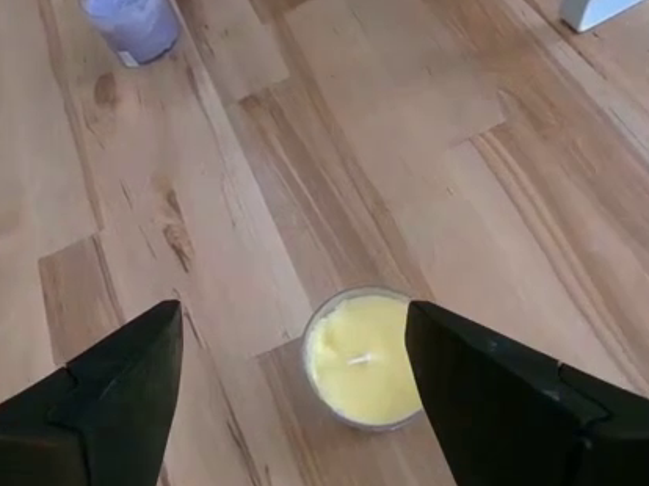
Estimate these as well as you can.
**Question:** Can you tell me which way the gripper should slide sideways to avoid the white stand at (588, 7)?
A. right B. left
**Answer:** B. left

**Question:** To reach the white stand at (588, 7), which way would the yellow candle need to slide across the image, right or left?
A. left B. right
**Answer:** B. right

**Question:** Is advancing the gripper 10 inches too little to take its fingertips up to the white stand at (588, 7)?
A. No B. Yes
**Answer:** A. No

